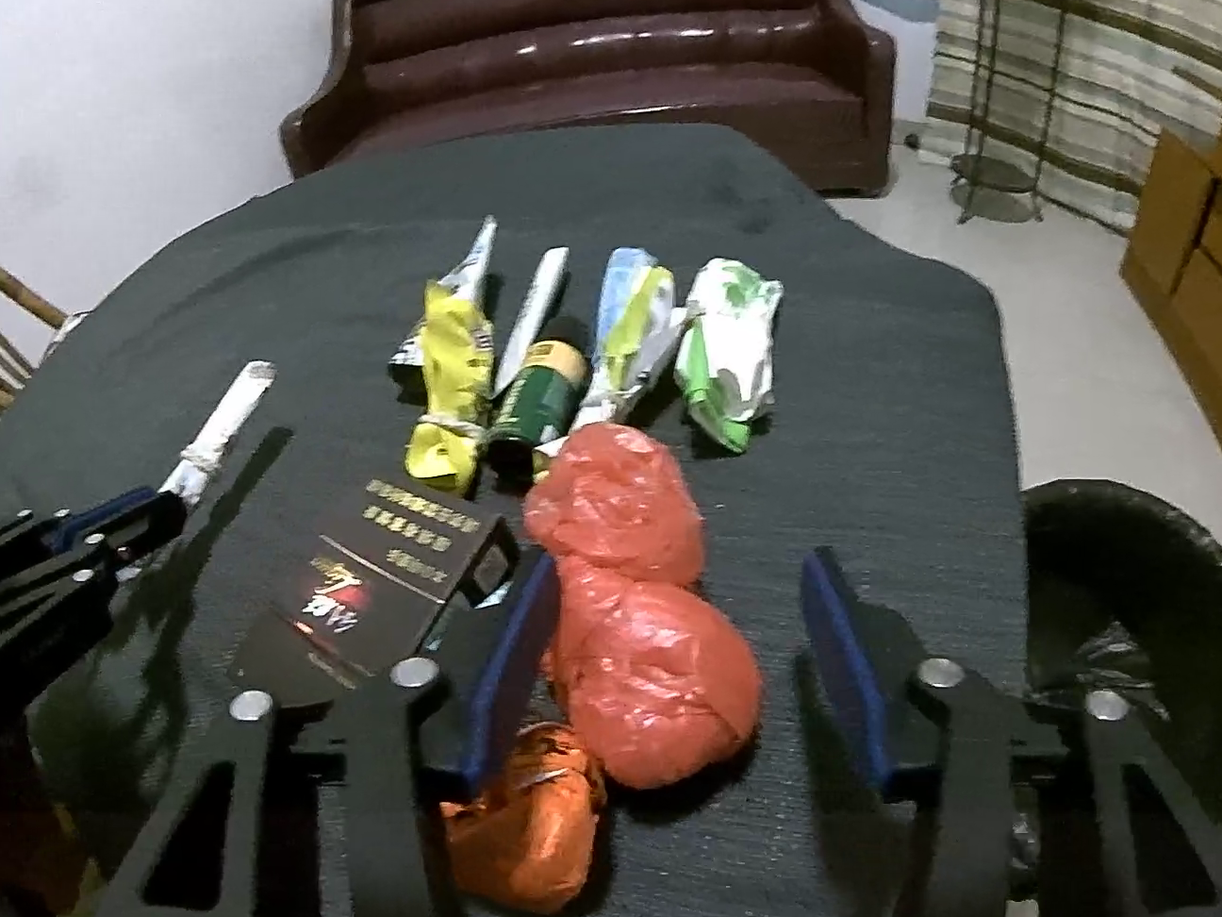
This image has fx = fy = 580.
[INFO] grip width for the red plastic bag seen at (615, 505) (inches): 1.5
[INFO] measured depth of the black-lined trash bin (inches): 11.4
